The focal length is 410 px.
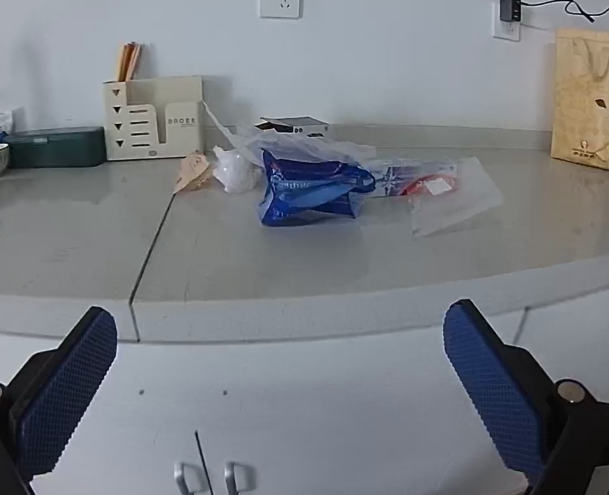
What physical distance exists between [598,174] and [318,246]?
0.789 m

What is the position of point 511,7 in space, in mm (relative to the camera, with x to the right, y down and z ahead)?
(524, -563, 772)

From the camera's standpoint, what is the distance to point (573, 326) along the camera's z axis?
503 mm

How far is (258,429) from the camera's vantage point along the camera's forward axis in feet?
1.557

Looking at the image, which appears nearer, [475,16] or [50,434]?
[50,434]

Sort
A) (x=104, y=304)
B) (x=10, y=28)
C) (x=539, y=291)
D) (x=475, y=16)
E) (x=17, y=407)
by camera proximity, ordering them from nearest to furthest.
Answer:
(x=17, y=407) → (x=104, y=304) → (x=539, y=291) → (x=10, y=28) → (x=475, y=16)

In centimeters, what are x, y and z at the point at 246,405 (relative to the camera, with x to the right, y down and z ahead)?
(-6.4, 18.6, 44.5)

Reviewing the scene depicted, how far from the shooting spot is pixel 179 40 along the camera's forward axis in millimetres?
768

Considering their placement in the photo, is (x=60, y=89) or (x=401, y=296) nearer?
(x=401, y=296)

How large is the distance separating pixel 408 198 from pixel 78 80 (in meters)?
0.755

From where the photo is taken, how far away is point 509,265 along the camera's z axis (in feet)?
1.395

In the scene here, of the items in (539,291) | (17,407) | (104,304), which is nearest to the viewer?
(17,407)

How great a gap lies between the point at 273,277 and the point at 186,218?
193 mm

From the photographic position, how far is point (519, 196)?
63.5 centimetres

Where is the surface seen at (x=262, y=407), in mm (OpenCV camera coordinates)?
(-46, 189, 451)

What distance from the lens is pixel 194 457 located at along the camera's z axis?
493mm

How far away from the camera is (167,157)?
31.30 inches

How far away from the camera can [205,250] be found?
0.450 m

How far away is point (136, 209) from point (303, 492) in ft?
1.723

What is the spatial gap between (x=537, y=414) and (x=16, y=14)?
3.570ft

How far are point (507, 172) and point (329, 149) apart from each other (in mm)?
479

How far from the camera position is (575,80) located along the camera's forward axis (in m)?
0.797
